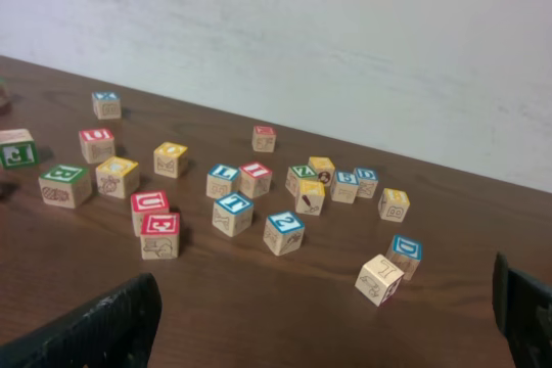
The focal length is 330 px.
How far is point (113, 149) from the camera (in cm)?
39.9
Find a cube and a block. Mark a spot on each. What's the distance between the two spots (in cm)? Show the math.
Cube: pixel (284, 226), depth ≈ 33.3 cm
Block: pixel (64, 182), depth ≈ 31.2 cm
Offset in the image plane ≈ 21.1 cm
Depth offset = 33.3 - 31.2 = 2.1 cm
Total distance = sqrt(offset in the image plane^2 + depth offset^2) = sqrt(21.1^2 + 2.1^2) = 21.2 cm
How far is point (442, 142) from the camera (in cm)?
61.9
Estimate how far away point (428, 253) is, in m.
0.40
